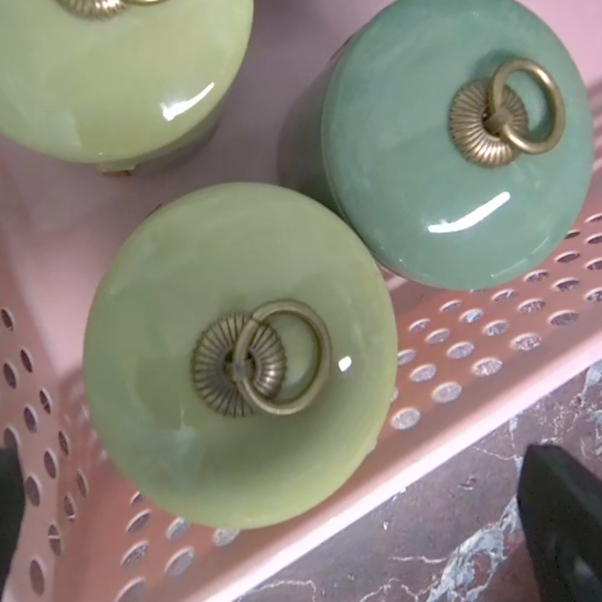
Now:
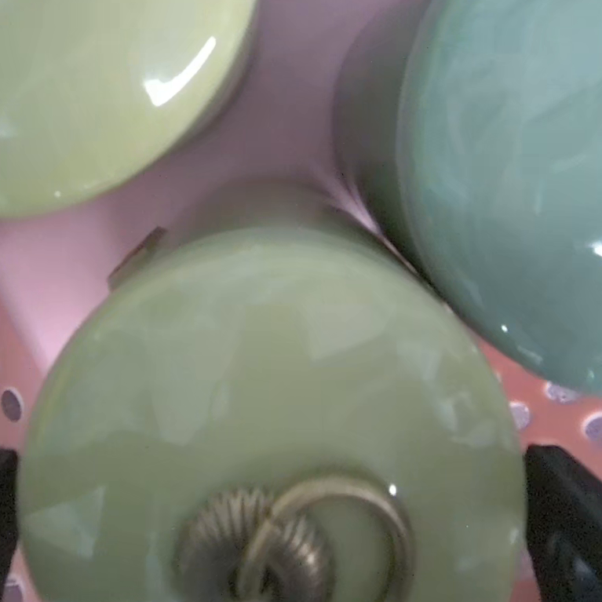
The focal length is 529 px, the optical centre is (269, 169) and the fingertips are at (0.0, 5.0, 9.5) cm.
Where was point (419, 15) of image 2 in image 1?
[331, 71]
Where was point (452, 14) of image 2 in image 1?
[348, 65]
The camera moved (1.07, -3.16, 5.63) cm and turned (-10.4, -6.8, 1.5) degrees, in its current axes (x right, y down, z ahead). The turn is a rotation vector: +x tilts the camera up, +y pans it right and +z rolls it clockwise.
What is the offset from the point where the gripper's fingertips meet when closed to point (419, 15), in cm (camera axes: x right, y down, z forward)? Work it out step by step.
Match in image 1: (331, 71)
Lens distortion: small
With the camera's turn undone = (331, 71) rotated by (10.4, 6.8, -1.5) degrees = (397, -39)
Parallax in y = -39 − 15 = -54 px
Pixels from centre = -39 − 169 = -208 px
Depth = (focal length × move down − pixels from centre × move ahead) ÷ parallax = (529 × (-3.16) − (-208) × 5.63) ÷ (-54) = (-1671.64 − (-1171.04)) ÷ (-54) = -500.6 ÷ (-54) = 9.3 cm
Right of the camera ≈ 2.6 cm
Down from the camera ≈ -2.5 cm
Offset = (right, down, depth) − fingertips = (2.6, -2.5, 9.3) − (0.0, 5.0, 9.5) = (2.6, -7.5, -0.2) cm
If I closed now, would that point be between the fingertips? no
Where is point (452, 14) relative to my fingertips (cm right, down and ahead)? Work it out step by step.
Match in image 1: (348, 65)
Lens distortion: small
With the camera's turn undone = (348, 65) rotated by (10.4, 6.8, -1.5) degrees = (416, -47)
Parallax in y = -47 − 14 = -61 px
Pixels from centre = -47 − 169 = -216 px
Depth = (focal length × move down − pixels from centre × move ahead) ÷ parallax = (529 × (-3.16) − (-216) × 5.63) ÷ (-61) = (-1671.64 − (-1216.08)) ÷ (-61) = -455.56 ÷ (-61) = 7.5 cm
Right of the camera ≈ 2.6 cm
Down from the camera ≈ -2.0 cm
Offset = (right, down, depth) − fingertips = (2.6, -2.0, 7.5) − (0.0, 5.0, 9.5) = (2.6, -7.0, -2.0) cm
If I closed now, would that point be between the fingertips? no
